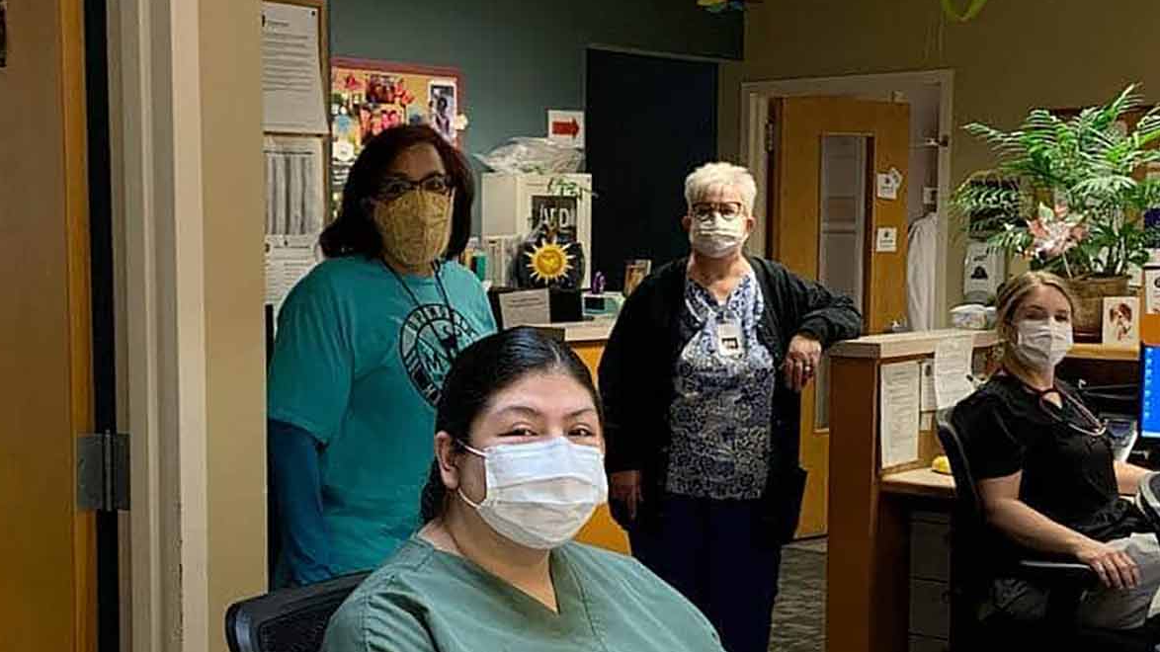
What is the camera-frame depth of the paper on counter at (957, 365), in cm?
473.4
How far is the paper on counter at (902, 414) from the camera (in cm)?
453.5
